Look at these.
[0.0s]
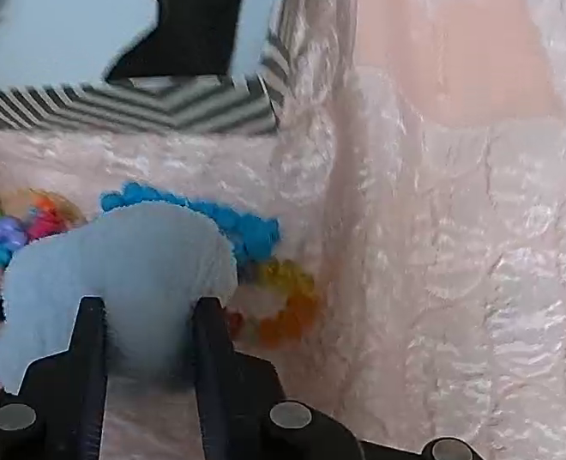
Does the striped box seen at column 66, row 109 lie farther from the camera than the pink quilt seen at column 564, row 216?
yes

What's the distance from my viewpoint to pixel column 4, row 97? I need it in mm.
214 mm or so.

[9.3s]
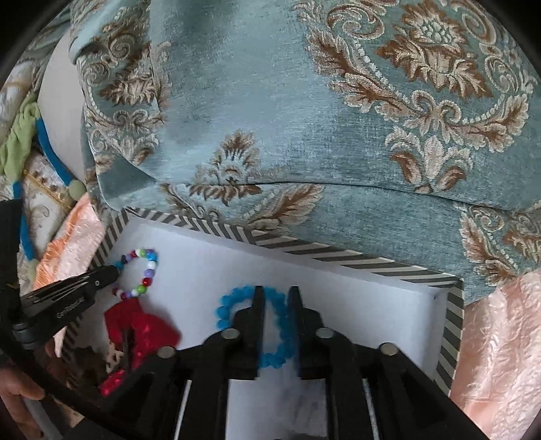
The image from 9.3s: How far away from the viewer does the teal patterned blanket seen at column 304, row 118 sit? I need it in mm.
Estimated at 135 mm.

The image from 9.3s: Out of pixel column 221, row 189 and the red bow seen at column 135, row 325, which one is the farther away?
My answer is pixel column 221, row 189.

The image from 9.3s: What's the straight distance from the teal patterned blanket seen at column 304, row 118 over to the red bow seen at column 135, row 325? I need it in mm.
Just about 209 mm.

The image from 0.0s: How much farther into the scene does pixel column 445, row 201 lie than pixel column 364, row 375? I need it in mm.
Roughly 26 mm.

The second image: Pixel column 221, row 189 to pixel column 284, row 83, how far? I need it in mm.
Close to 111 mm.

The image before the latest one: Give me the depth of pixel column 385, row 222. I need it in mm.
Estimated at 163 mm.

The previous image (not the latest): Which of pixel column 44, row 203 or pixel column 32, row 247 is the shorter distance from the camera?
Pixel column 32, row 247 sits closer.

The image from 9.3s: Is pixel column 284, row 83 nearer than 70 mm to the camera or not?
no

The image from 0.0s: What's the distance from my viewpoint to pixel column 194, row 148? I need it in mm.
Approximately 220 mm.

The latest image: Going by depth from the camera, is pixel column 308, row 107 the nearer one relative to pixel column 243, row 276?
yes

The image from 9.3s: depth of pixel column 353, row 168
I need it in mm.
About 142 mm from the camera.

